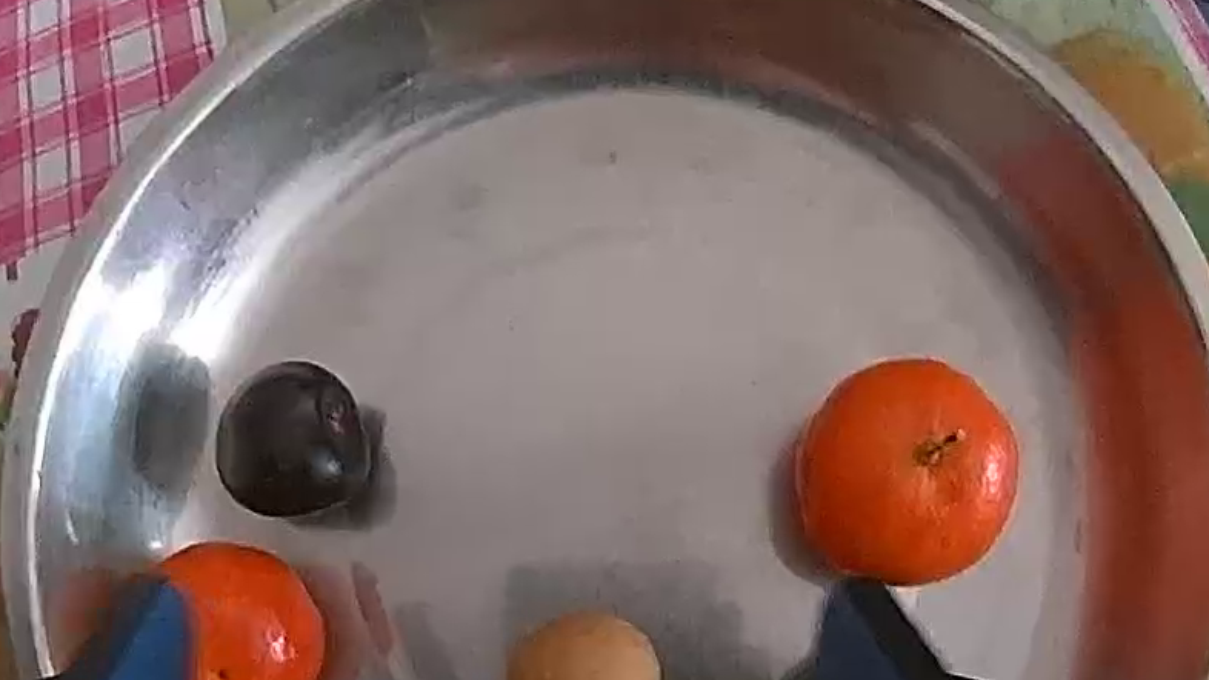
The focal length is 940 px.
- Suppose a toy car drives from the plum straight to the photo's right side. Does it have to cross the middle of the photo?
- yes
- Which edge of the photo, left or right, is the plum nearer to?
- left
